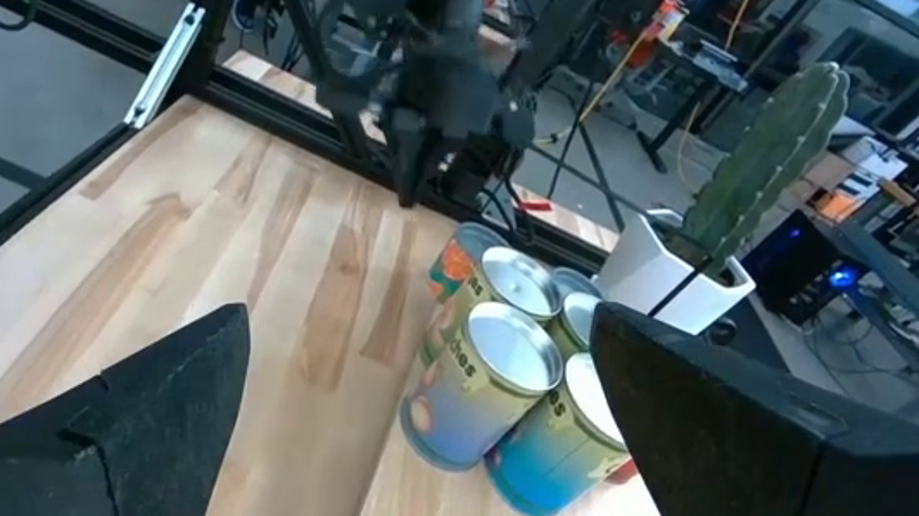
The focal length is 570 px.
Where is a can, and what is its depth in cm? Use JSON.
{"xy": [494, 371], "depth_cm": 33.0}
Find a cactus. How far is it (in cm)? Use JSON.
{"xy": [786, 137], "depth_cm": 50.7}
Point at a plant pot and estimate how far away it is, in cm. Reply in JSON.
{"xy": [645, 270], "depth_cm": 59.0}
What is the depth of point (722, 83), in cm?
377.9
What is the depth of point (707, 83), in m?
4.105
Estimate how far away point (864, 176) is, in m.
3.474
